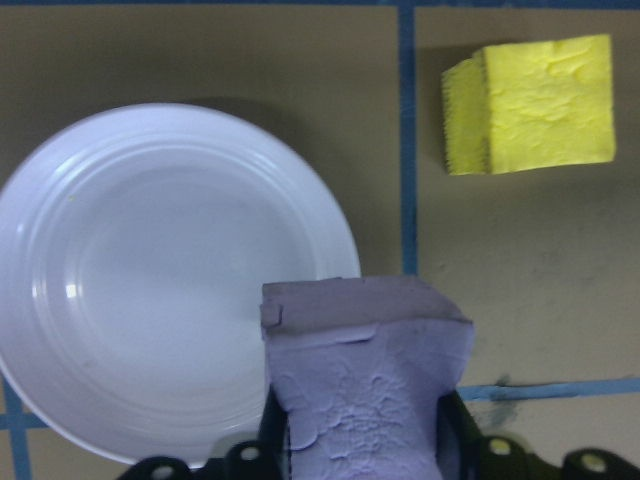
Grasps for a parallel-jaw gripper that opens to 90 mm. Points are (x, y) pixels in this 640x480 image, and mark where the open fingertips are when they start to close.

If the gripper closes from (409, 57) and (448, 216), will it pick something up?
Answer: No

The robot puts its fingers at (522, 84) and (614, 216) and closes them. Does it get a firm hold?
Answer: No

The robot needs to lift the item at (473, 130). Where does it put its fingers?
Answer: [[505, 34], [536, 192]]

